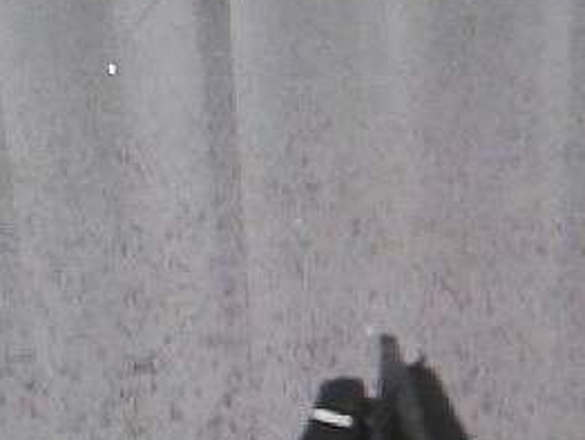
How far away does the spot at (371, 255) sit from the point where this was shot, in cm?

about 37.7 cm

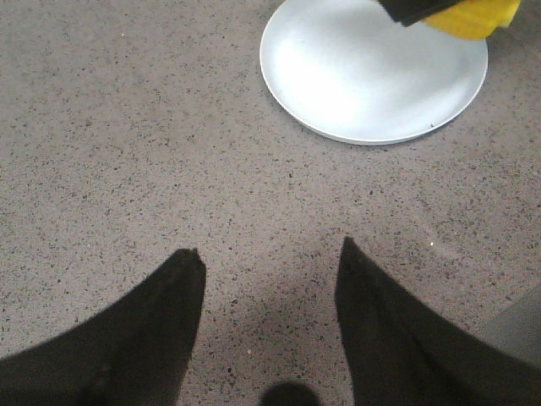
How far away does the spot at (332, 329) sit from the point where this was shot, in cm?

about 26.7 cm

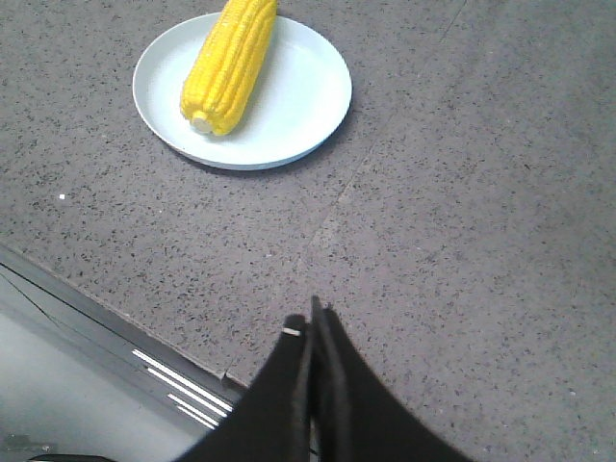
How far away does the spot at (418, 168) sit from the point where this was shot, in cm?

about 39.7 cm

